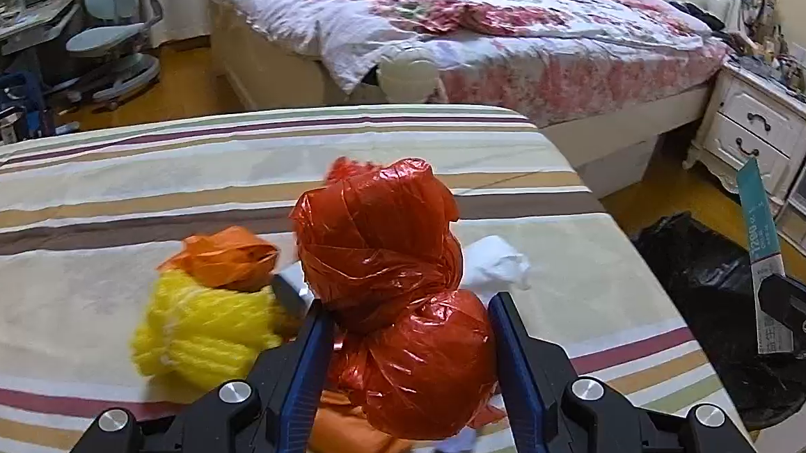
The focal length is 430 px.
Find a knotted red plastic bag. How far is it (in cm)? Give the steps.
Position in the image: (378, 246)
Edges: (305, 275), (450, 193)
Span in the image = sqrt((450 - 305)^2 + (275 - 193)^2) = 167 px
Real span ≈ 4.4 cm
Depth = focal length * real span / span in the image = 430 * 4.4 / 167 = 11.3 cm
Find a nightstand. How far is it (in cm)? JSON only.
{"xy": [753, 117], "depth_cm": 133.6}
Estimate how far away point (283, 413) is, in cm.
7.0
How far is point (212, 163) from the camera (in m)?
0.342
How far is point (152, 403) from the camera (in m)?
0.170
